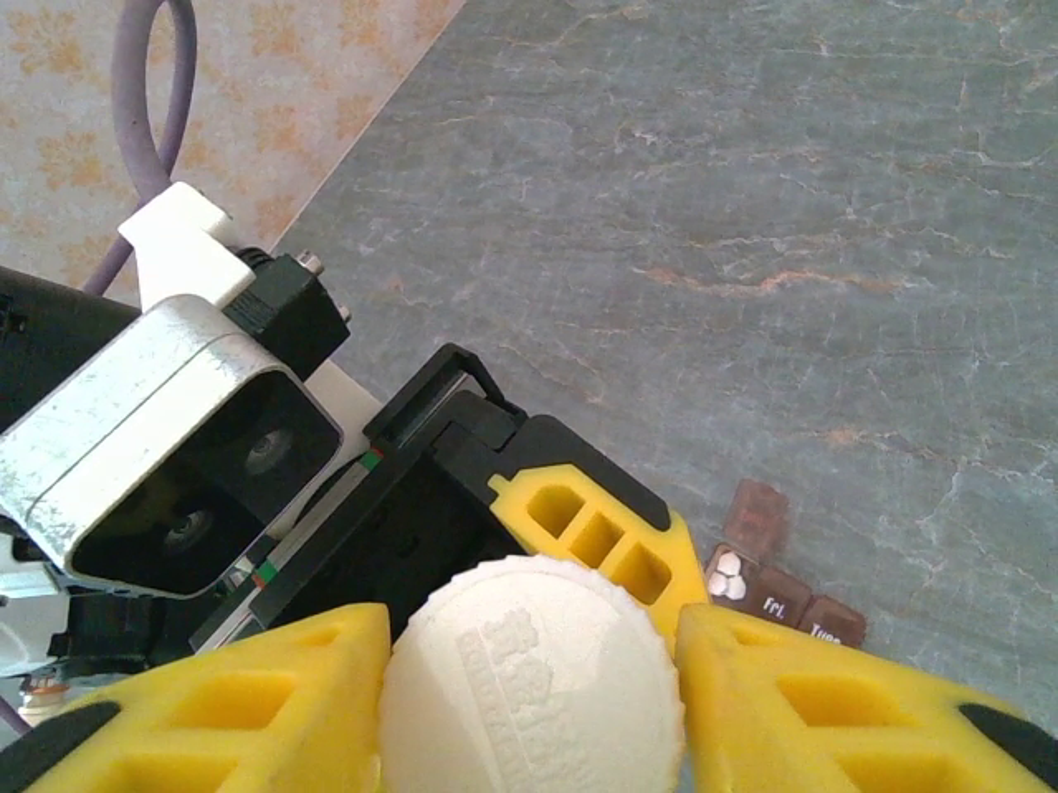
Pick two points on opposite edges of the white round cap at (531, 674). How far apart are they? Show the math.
True size ≈ 3.7 cm
Endpoints: (386, 674), (676, 674)
Apparent size = 676 - 386 = 290 px
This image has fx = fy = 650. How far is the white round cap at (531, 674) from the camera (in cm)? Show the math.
Depth = focal length · true size / apparent size = 650 · 3.7 / 290 = 8.3 cm
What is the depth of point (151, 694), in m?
0.065
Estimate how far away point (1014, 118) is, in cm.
40.0
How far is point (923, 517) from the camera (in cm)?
35.0
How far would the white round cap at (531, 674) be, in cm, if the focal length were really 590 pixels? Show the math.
Depth = focal length · true size / apparent size = 590 · 3.7 / 290 = 7.5 cm
